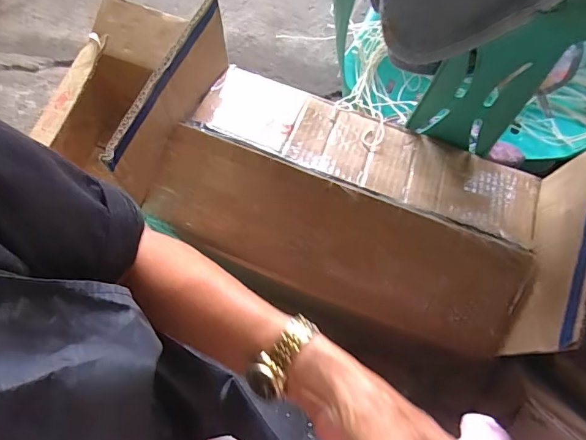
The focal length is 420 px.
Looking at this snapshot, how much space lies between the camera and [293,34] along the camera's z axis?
123.5cm

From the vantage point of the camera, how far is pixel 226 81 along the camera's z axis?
1.800ft

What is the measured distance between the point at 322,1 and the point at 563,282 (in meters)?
1.14

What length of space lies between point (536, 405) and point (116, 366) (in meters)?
0.52

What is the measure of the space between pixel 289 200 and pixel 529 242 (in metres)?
0.27

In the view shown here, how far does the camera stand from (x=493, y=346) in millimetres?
452

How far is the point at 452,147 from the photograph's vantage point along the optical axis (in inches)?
21.99

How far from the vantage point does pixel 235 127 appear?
19.81 inches

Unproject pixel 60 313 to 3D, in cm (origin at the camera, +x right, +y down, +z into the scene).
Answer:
(-10.5, 4.2, 18.0)

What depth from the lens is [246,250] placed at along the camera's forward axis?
1.564 ft

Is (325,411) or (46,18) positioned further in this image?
(46,18)

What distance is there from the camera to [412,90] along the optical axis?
0.70 metres

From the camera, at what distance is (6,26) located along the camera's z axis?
1370 mm

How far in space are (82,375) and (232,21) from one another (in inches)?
52.07

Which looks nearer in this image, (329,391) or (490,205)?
(329,391)

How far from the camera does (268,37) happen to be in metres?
1.24

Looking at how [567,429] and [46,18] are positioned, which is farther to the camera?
[46,18]

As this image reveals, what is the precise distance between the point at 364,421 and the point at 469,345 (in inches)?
11.16

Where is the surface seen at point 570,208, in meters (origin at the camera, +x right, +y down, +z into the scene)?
(0.289, -0.011, 0.452)

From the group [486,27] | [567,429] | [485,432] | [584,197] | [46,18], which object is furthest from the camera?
[46,18]

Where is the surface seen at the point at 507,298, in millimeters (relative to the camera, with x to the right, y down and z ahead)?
(230, 85, 456)

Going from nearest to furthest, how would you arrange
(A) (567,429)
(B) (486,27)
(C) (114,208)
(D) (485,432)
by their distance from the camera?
(D) (485,432), (C) (114,208), (B) (486,27), (A) (567,429)

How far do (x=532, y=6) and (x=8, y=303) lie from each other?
0.33 metres
